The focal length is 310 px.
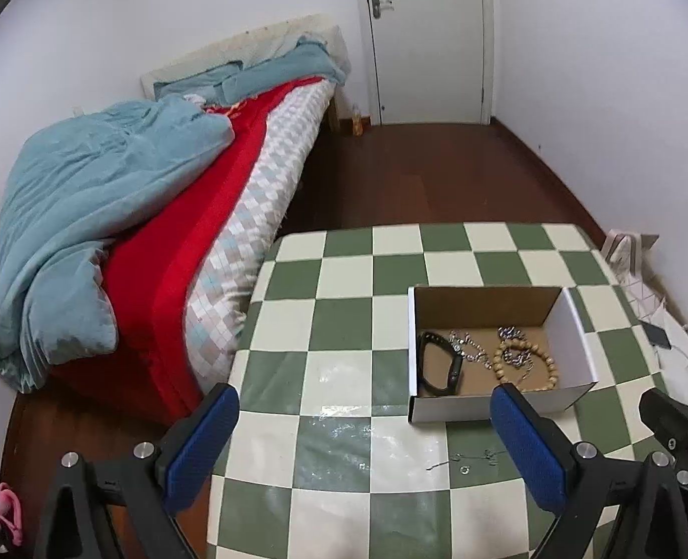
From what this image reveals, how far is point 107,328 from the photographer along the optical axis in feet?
1.169

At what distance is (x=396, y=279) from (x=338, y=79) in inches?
68.32

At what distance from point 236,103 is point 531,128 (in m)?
1.730

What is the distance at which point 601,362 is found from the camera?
0.272 meters

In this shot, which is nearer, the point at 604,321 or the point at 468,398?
the point at 468,398

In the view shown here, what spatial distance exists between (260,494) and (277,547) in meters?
0.060

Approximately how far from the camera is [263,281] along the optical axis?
45.5cm

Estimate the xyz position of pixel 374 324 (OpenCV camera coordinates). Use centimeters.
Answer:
(3.7, 5.5, 37.3)

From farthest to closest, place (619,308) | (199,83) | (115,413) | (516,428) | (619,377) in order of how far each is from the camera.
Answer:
1. (199,83)
2. (115,413)
3. (619,308)
4. (619,377)
5. (516,428)

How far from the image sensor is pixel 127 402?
20.07 inches

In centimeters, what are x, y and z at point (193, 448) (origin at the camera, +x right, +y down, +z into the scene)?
(-4.5, 4.8, 7.2)

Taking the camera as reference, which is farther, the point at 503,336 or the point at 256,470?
the point at 503,336

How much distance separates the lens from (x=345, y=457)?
0.871 feet

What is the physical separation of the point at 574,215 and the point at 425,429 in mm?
1426

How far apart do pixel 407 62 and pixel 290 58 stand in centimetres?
82.5

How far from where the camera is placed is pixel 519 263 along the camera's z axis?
406 mm

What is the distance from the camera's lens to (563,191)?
4.028ft

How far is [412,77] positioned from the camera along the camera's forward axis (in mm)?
1849

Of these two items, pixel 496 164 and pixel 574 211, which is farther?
pixel 496 164

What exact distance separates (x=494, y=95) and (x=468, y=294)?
2340 mm

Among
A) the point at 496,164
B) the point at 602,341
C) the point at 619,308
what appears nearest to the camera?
the point at 602,341

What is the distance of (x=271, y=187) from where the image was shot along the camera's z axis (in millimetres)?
672

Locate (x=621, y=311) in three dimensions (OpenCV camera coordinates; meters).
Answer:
(0.408, 0.041, 0.313)
